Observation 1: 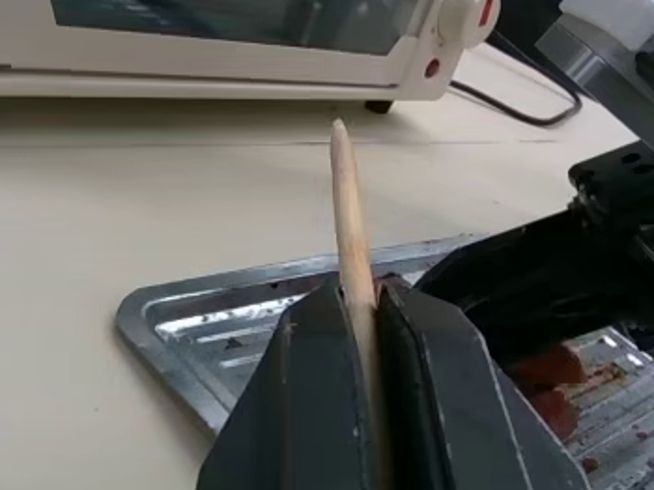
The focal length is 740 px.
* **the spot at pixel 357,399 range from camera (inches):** 3
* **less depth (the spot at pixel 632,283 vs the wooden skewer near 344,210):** wooden skewer near 344,210
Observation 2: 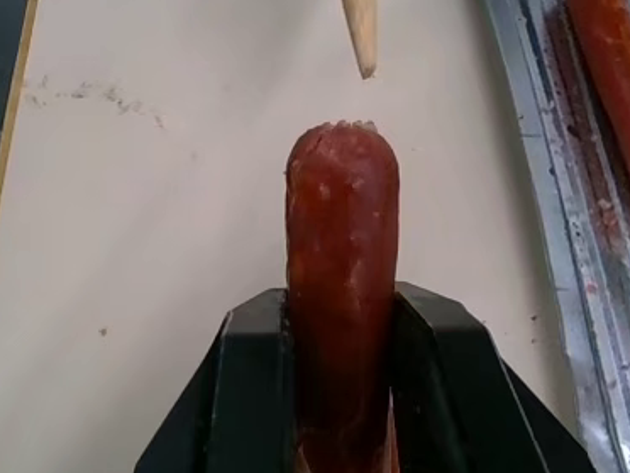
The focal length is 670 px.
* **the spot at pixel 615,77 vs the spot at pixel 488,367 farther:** spot at pixel 615,77
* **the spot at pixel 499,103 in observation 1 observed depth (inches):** 24
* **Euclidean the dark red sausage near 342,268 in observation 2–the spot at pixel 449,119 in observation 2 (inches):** 6
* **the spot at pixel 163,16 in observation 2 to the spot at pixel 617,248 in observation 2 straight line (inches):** 7
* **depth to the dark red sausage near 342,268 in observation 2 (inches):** 3
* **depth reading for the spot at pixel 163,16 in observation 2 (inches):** 9
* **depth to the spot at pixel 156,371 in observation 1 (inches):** 8
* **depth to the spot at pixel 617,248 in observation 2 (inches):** 8
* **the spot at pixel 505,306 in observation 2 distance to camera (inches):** 7
